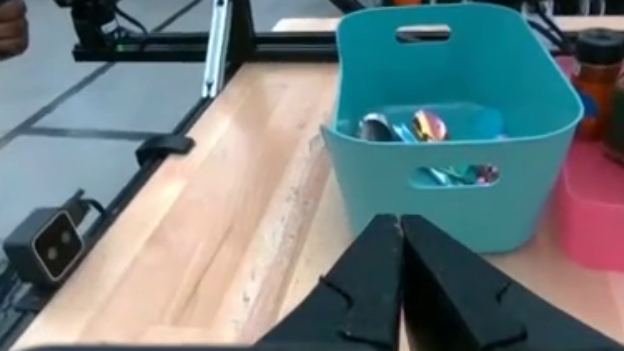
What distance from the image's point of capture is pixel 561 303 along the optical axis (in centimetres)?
37.6

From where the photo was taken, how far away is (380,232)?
9.5 centimetres

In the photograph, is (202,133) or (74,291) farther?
(202,133)

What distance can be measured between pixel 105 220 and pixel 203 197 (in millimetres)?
91

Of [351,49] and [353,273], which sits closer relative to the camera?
[353,273]

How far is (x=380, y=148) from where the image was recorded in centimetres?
35.1

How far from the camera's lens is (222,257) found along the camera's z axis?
45.8cm

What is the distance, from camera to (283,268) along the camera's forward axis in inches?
17.28

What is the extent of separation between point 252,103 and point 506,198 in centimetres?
39.1

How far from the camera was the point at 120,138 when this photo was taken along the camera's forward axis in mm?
2532

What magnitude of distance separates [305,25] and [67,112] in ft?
7.644

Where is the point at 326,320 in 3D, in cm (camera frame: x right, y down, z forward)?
(0.2, 1.7, 6.4)

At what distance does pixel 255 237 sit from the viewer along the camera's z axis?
0.476 m

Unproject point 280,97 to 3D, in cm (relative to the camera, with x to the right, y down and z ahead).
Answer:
(-4.0, -10.1, 69.1)

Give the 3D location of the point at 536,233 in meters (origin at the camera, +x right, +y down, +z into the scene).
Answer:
(0.185, 0.048, 0.434)

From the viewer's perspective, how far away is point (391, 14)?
0.558 m

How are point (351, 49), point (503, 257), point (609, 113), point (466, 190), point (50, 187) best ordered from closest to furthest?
point (466, 190)
point (503, 257)
point (609, 113)
point (351, 49)
point (50, 187)

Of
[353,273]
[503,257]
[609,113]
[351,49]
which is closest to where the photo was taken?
[353,273]

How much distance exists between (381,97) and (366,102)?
1.9 centimetres

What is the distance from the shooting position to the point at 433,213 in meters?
0.387

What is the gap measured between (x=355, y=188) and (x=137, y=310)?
18.9cm

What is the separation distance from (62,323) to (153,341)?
78 millimetres

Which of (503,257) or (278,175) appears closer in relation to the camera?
(503,257)
